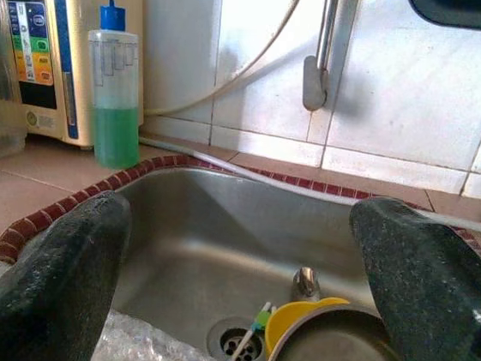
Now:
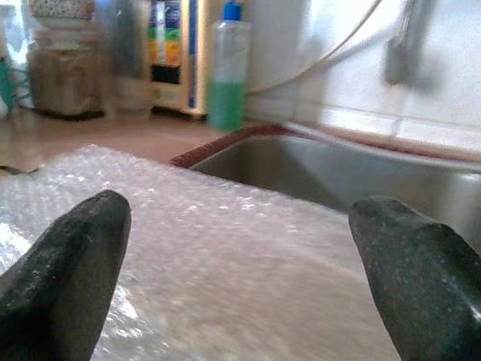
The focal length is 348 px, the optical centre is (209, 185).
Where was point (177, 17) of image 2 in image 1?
[42, 23]
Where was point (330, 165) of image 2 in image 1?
[247, 204]
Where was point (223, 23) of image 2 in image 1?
[98, 33]
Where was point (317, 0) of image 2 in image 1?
[227, 5]
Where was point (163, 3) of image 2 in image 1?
[23, 5]
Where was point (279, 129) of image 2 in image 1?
[187, 160]
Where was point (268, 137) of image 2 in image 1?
[175, 171]
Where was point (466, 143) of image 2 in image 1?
[396, 176]
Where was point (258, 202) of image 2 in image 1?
hidden
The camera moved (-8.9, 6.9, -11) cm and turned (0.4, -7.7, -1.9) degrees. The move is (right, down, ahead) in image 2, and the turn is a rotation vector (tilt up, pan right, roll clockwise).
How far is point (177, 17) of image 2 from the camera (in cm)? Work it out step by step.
In image 1: (42, 23)
Lens distortion: small
With the camera's turn undone = (42, 23) rotated by (-0.4, 7.7, 1.9) degrees = (102, 30)
Parallax in x = 102 - 177 = -75 px
Pixels from centre = 102 - 209 = -107 px
Depth = (focal length × move right - pixels from centre × move ahead) / parallax = (348 × (-8.9) - (-107) × (-11)) / (-75) = (-3097.2 - 1177) / (-75) = -4274.2 / (-75) = 57.0 cm
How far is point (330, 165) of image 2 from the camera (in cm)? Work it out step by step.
In image 1: (247, 204)
Lens distortion: small
With the camera's turn undone = (247, 204) rotated by (-0.4, 7.7, 1.9) degrees = (295, 209)
Parallax in y = 209 - 165 = 44 px
Pixels from centre = 209 - 185 = 24 px
Depth = (focal length × move down - pixels from centre × move ahead) / parallax = (348 × 6.9 - 24 × (-11)) / 44 = (2401.2 - (-264)) / 44 = 2665.2 / 44 = 60.6 cm
